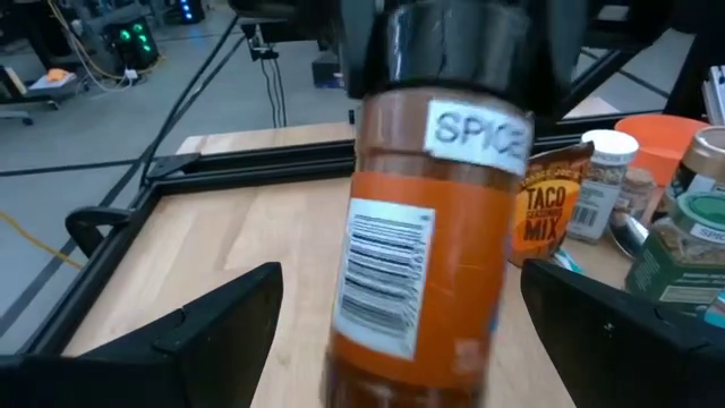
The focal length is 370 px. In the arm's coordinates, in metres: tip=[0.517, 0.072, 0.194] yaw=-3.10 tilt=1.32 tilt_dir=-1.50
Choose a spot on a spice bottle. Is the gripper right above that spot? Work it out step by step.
Spice bottle: pixel (414, 272)
Going straight down, the gripper lands at: (399, 271)
Error right in the picture ≈ 0.003 m
Error up in the picture ≈ -0.023 m
Picture right, in the arm's axes = (cos(yaw), sin(yaw)) = (cos(-3.10), sin(-3.10)) = (-0.999, -0.042)
Picture up, in the arm's axes = (-sin(yaw), cos(yaw)) = (0.042, -0.999)
Move = error right × picture right + error up × picture up = 0.003 × (-0.999, -0.042) + (-0.023) × (0.042, -0.999) = (-0.004, 0.023) m
New position = tip + move = (0.517, 0.072) + (-0.004, 0.023) = (0.513, 0.095) m
Length of the move = √((-0.004)² + 0.023²) = 0.023 m
Lined up (within 0.02 m)? 0.023 ≥ 0.02, so no
